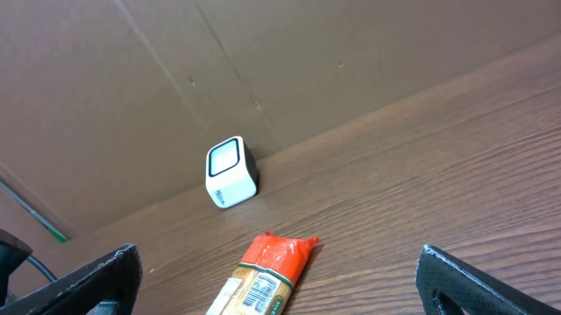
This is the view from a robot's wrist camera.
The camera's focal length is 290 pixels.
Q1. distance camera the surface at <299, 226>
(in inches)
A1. 16.0 in

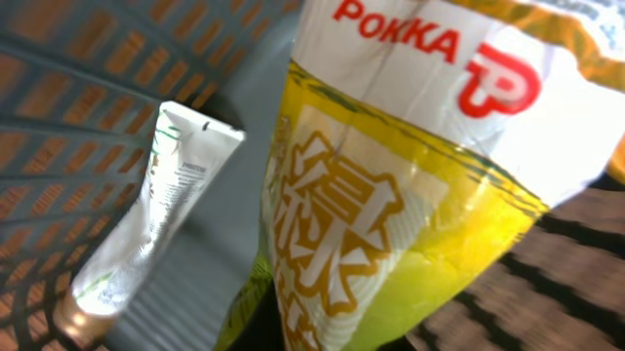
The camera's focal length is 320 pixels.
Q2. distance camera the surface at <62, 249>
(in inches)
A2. 9.9 in

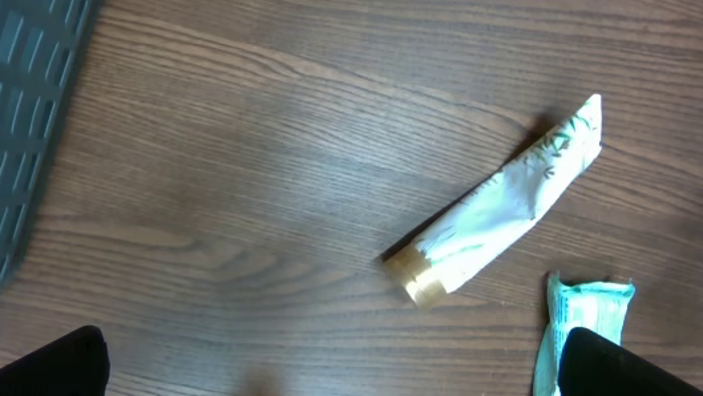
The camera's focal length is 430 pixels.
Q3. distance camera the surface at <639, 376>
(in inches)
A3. 3.0 in

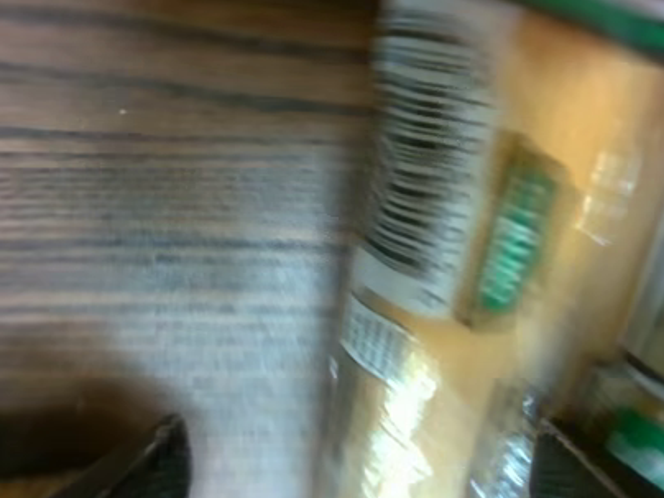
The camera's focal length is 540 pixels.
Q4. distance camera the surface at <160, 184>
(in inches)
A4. 4.1 in

